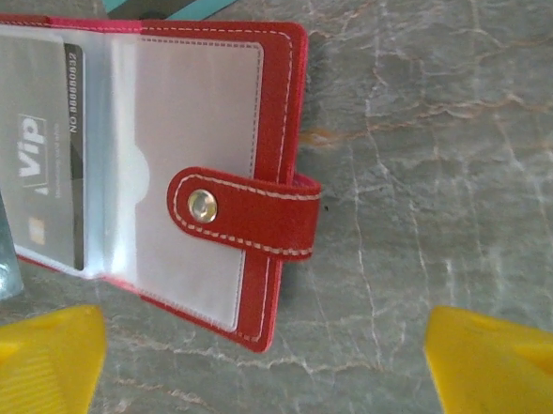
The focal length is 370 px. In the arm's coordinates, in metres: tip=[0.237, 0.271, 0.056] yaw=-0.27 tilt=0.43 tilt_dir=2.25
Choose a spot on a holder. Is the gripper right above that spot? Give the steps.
Holder: pixel (275, 245)
Where the gripper would land: (304, 264)
Error right in the picture ≈ -0.002 m
Error up in the picture ≈ 0.017 m
Picture right, in the arm's axes = (cos(yaw), sin(yaw)) = (cos(-0.27), sin(-0.27)) = (0.964, -0.267)
Picture up, in the arm's axes = (-sin(yaw), cos(yaw)) = (0.267, 0.964)
Move = error right × picture right + error up × picture up = -0.002 × (0.964, -0.267) + 0.017 × (0.267, 0.964) = (0.003, 0.017) m
New position = tip + move = (0.237, 0.271) + (0.003, 0.017) = (0.240, 0.288) m
Length of the move = √(0.003² + 0.017²) = 0.017 m
Lined up (within 0.02 m)? 0.017 < 0.02, so yes
